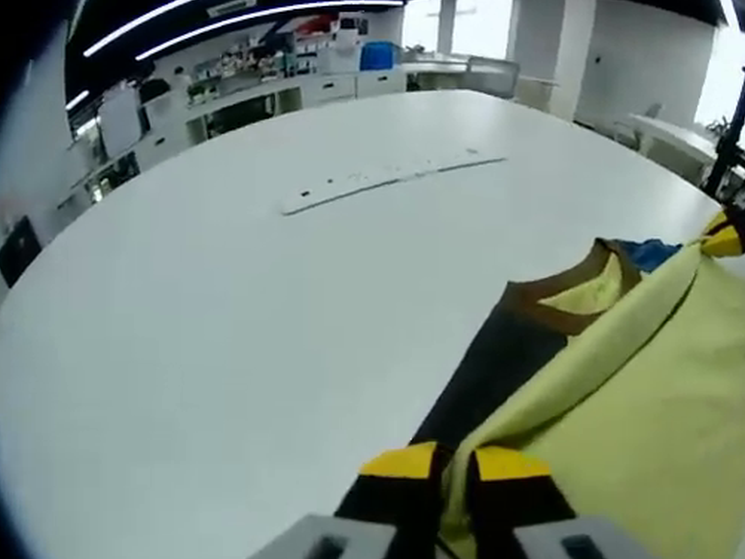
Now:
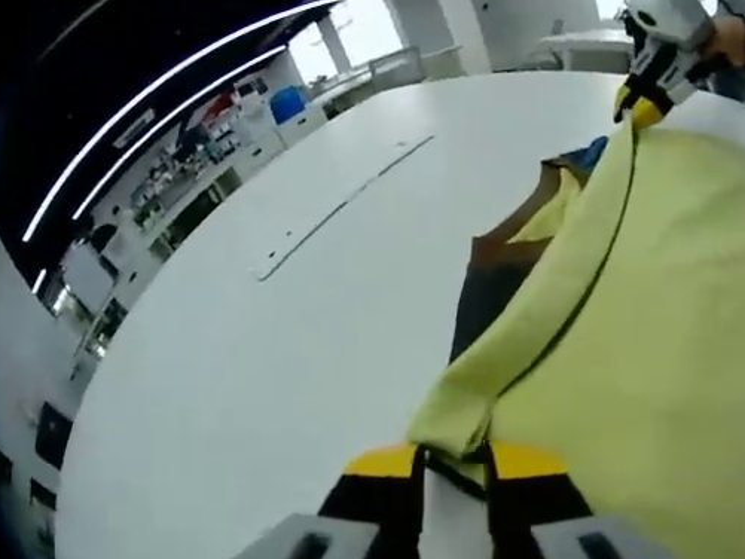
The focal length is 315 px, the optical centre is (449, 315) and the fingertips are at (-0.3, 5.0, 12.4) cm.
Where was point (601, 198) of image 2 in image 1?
[650, 302]
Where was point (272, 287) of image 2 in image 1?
[296, 228]
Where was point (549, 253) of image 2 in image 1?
[589, 333]
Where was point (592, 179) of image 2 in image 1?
[648, 280]
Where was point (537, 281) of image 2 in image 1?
[572, 355]
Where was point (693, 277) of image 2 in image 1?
[691, 407]
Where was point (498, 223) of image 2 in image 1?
[537, 279]
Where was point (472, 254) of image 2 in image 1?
[503, 296]
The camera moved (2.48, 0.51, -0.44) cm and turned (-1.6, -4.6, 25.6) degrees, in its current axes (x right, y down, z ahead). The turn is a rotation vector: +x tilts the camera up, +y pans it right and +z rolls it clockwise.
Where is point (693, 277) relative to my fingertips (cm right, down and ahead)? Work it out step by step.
In image 1: (691, 407)
Lens distortion: too large to triangulate
Estimated depth ≈ 14.0 cm
Right of the camera ≈ 14.0 cm
Down from the camera ≈ -2.2 cm
From the fingertips = (right, down, depth) − fingertips = (14.0, -2.2, 14.0) − (-0.3, 5.0, 12.4) = (14.3, -7.2, 1.6) cm
Is that point where the fingertips would close? no
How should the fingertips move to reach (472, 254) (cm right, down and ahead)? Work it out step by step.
In image 1: (503, 296)
Lens distortion: small
With the camera's turn undone = (503, 296) rotated by (1.6, 4.6, -25.6) degrees = (513, 260)
Disparity in x = 513 − 472 = 41 px
Pixels from centre = 513 − 449 = 64 px
Depth = (focal length × move right − pixels from centre × move ahead) ÷ disparity = (315 × 2.48 − 64 × (-0.44)) ÷ 41 = (781.2 − (-28.16)) ÷ 41 = 809.36 ÷ 41 = 19.7 cm
Right of the camera = (x − centre x) × depth ÷ focal length = (472 − 449) × 19.7 ÷ 315 = 1.4 cm
Down from the camera = (y − centre y) × depth ÷ focal length = (254 − 315) × 19.7 ÷ 315 = -3.8 cm
From the fingertips = (right, down, depth) − fingertips = (1.4, -3.8, 19.7) − (-0.3, 5.0, 12.4) = (1.7, -8.8, 7.3) cm
Is that point where the fingertips would close? no
